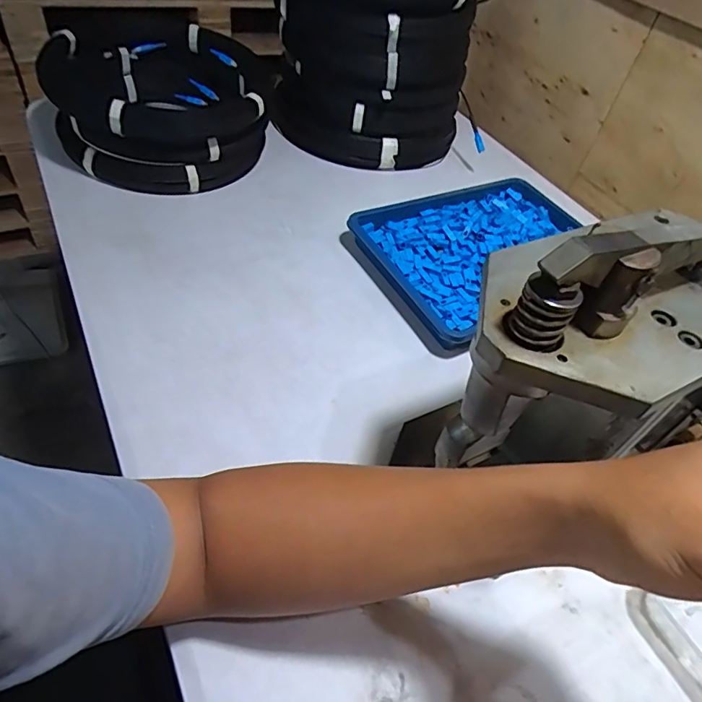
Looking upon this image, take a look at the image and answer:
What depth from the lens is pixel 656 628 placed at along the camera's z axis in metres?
0.403

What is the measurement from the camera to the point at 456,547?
0.266 m

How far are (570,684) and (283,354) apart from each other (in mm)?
377

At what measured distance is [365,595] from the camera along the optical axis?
0.984 feet

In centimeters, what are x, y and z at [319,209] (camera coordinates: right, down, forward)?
(-4.5, -20.1, 72.7)

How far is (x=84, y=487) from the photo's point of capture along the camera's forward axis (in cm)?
27.0

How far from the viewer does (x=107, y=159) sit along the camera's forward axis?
2.162 ft

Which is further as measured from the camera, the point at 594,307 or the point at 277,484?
the point at 277,484

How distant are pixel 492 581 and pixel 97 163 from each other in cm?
66.9

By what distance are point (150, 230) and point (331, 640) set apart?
0.509m

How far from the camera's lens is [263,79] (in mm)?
800

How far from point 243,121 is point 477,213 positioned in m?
0.339

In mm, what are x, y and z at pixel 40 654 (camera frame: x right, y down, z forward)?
(-146, 143, 240)

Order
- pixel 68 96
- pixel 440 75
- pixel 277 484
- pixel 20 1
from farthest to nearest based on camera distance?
pixel 20 1, pixel 440 75, pixel 68 96, pixel 277 484

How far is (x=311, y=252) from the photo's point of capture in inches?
25.87

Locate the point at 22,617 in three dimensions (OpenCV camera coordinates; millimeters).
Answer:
(-142, 115, 219)

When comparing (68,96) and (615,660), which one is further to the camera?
(68,96)

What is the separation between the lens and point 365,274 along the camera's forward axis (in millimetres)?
644

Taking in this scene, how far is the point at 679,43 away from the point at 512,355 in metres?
0.748

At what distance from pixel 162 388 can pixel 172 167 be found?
0.329 m

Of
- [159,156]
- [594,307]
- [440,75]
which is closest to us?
[594,307]

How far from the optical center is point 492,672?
0.370 m

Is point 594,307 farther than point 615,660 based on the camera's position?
No
